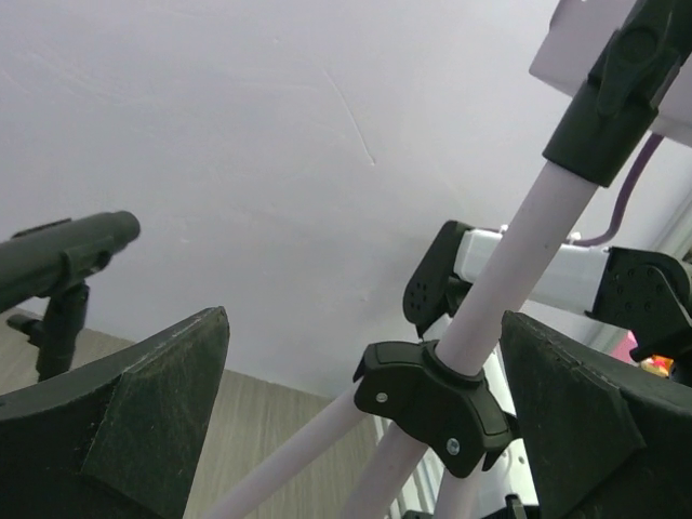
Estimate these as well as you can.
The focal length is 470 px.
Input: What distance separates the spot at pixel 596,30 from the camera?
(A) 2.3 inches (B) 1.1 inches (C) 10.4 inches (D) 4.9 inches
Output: C
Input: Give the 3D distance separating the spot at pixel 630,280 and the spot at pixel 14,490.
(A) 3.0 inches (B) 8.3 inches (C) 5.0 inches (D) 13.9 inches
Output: D
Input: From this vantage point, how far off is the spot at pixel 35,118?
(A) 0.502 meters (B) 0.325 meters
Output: A
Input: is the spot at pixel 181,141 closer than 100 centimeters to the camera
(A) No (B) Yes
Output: B
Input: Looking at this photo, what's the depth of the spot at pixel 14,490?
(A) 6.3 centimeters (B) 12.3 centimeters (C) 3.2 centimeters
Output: A
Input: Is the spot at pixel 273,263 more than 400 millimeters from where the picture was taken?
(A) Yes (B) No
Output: A
